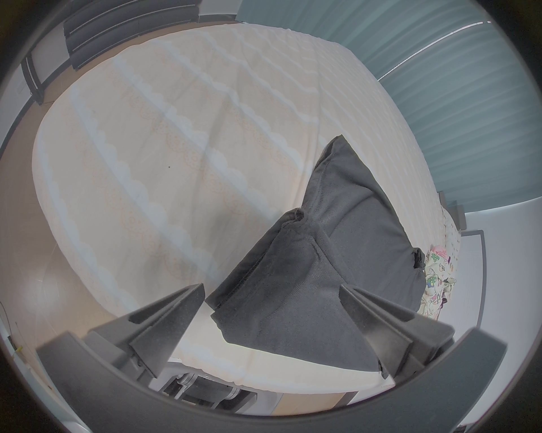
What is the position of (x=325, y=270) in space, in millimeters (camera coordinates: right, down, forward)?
(64, 63, 159)

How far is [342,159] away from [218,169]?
0.578 feet

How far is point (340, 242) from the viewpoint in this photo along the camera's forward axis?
184mm

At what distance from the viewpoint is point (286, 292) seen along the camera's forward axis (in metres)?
0.137

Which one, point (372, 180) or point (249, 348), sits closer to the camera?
point (249, 348)

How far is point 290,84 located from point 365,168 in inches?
7.77

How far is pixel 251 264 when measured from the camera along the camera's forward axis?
12.2 cm

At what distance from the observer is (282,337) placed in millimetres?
131

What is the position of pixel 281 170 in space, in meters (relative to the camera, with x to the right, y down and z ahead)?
(0.013, -0.052, 0.165)

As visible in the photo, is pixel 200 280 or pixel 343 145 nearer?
pixel 200 280

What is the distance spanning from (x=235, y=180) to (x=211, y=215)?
0.135 feet

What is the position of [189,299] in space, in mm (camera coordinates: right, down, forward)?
(-46, 47, 71)

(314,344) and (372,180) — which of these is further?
(372,180)

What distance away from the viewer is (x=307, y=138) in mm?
191

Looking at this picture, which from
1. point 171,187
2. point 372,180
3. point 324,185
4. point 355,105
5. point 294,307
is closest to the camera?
point 171,187

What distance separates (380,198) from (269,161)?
0.234 meters

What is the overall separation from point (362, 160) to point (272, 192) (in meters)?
0.215

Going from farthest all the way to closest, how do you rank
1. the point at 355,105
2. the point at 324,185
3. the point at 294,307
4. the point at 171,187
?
the point at 355,105 → the point at 324,185 → the point at 294,307 → the point at 171,187

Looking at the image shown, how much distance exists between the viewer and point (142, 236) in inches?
3.92

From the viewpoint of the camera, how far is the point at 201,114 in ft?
0.442

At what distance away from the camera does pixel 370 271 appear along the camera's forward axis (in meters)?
0.211

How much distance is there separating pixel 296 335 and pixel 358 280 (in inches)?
4.86

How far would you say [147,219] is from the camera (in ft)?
0.339
